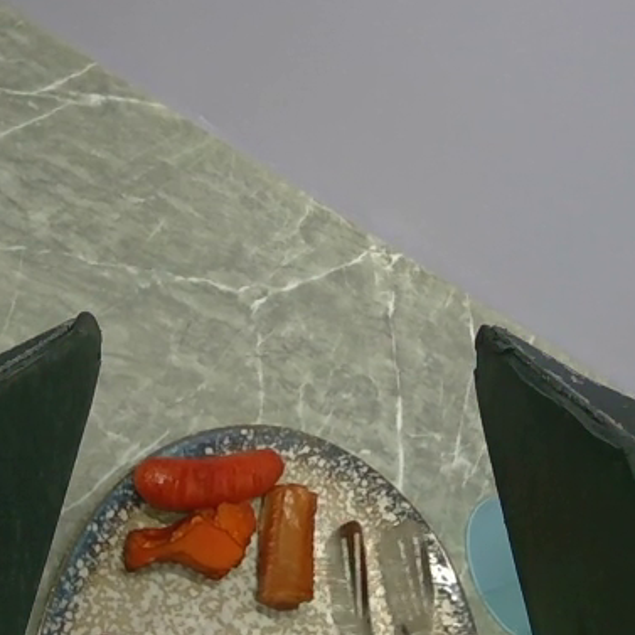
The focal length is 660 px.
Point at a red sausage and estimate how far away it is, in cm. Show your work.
Pixel: (172, 482)
Edges: (207, 457), (211, 506)
Size in the image = sqrt((211 - 207)^2 + (506 - 457)^2) = 49 px
Physical size ≈ 2.6 cm
Distance from the camera = focal length * physical size / size in the image = 660 * 2.6 / 49 = 35.0 cm
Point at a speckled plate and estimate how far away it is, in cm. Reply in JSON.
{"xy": [165, 612], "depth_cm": 33.9}
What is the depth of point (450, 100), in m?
0.550
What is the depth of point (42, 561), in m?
0.121
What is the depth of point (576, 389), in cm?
10.2
